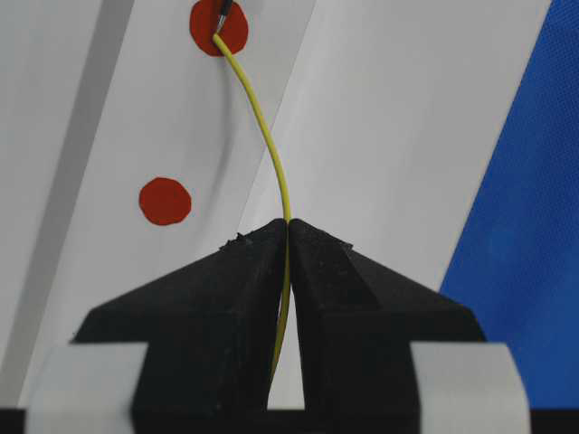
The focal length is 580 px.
Note to self: check how much farther the white board at (388, 118) is from the camera than the spot at pixel (425, 399).
Around 156 millimetres.

For the spot at pixel (544, 287) and the spot at pixel (101, 277), whose distance to the camera is larger?
The spot at pixel (544, 287).

Quick one: depth of the spot at pixel (189, 406)?
Around 61 millimetres.

For this image, determine the depth of the spot at pixel (49, 196).
Around 207 millimetres.

Give me the range from the camera to the spot at pixel (31, 345).
Around 216 millimetres.

Give the 3D distance separating the spot at pixel (544, 287) and the white board at (388, 118).
Around 100 millimetres.

Report the depth value at the spot at pixel (377, 272).
Around 104 millimetres.

Not the pixel distance, the real one: how far is the spot at pixel (189, 406) from the spot at pixel (49, 196)?
Around 166 millimetres.

